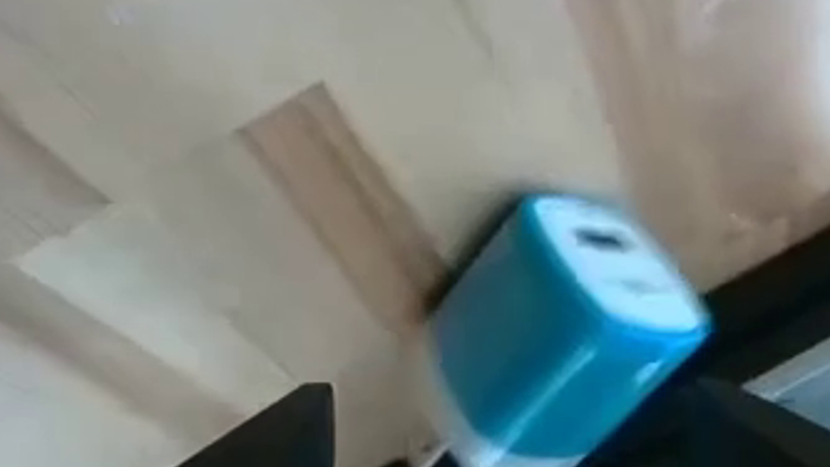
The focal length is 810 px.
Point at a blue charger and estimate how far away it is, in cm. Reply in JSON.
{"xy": [570, 319], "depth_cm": 11.3}
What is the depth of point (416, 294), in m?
0.135
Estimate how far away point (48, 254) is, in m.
0.102
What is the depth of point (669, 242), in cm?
15.2
